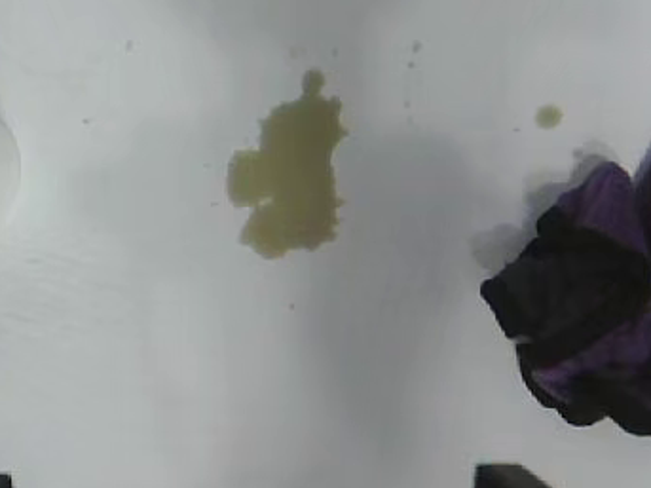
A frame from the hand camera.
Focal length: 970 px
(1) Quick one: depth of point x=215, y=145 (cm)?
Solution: The camera's distance to point x=215, y=145 comes out to 40.3 cm.
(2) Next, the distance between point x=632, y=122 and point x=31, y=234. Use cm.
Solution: The vector from point x=632, y=122 to point x=31, y=234 has a length of 26.5 cm.
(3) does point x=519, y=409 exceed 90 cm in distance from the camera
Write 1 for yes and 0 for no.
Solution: 0
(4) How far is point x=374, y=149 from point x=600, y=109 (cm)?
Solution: As the crow flies, point x=374, y=149 to point x=600, y=109 is 8.0 cm.
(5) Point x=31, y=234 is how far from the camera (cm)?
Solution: The estimated depth of point x=31, y=234 from the camera is 44.7 cm.
